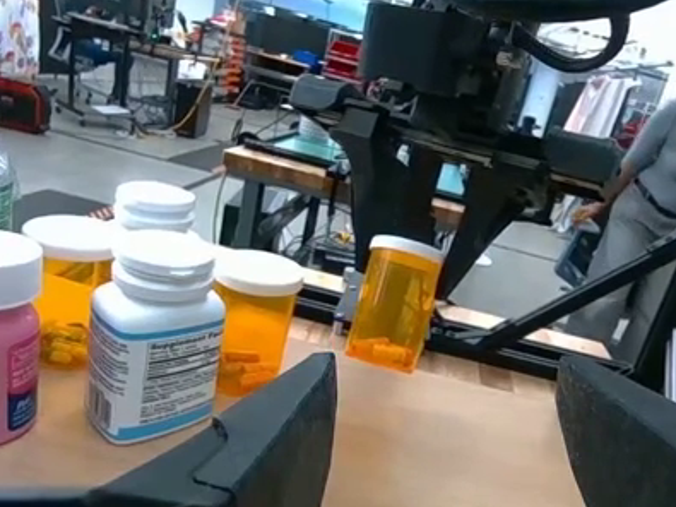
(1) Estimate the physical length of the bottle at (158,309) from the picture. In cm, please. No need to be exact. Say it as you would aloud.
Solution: Nine centimetres
